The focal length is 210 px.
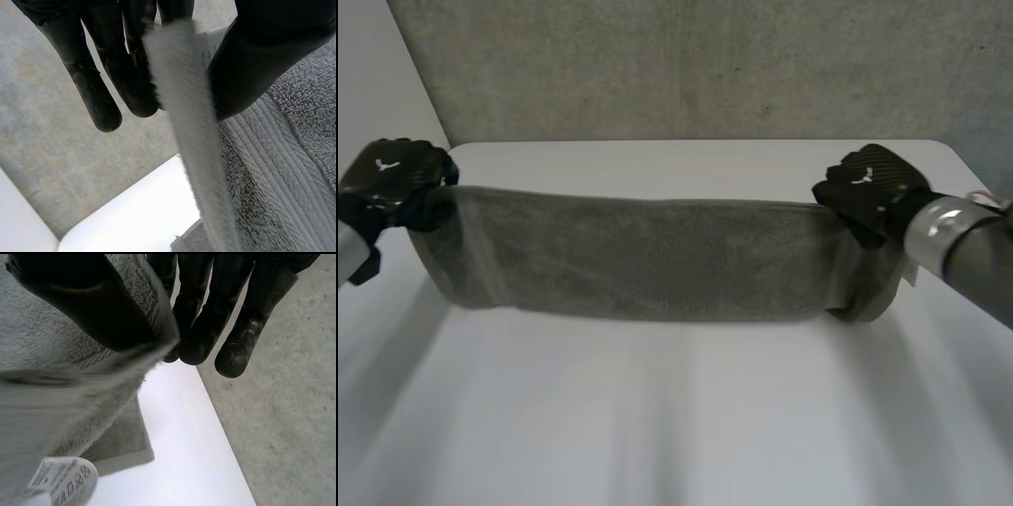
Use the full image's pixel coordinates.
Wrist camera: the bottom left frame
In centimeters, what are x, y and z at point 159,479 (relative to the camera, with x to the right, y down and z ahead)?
(-1.2, 18.9, 38.4)

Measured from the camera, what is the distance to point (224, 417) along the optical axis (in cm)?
63.5

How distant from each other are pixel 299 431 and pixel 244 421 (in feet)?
0.447

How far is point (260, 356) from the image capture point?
1.903 feet

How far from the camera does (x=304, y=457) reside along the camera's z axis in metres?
0.520

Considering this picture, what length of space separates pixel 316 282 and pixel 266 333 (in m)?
0.160

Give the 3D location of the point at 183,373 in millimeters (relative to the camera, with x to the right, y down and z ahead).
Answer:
(50, -13, 601)

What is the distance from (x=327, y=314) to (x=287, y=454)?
1.200 feet

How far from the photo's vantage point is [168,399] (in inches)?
19.24

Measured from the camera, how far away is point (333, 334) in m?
0.490

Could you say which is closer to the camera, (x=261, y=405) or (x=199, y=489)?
(x=199, y=489)

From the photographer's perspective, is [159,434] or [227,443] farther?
[227,443]

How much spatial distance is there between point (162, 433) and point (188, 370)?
0.259 m

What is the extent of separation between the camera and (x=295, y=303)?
1.748 feet

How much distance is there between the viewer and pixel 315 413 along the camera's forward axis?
508 millimetres

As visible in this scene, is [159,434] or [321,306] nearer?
[159,434]

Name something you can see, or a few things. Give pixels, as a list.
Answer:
- white care label [63,482]
- towel [63,391]

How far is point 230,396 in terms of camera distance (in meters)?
0.627
